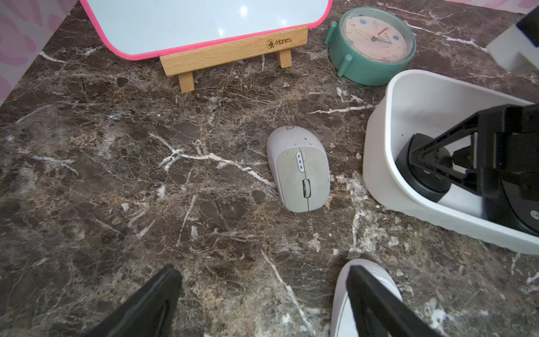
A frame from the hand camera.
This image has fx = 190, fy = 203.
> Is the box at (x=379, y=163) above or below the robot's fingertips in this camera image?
above
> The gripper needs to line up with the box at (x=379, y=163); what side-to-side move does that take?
right by 4.7 in
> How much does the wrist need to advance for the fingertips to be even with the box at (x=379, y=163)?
4.5 in
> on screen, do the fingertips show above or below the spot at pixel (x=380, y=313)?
above
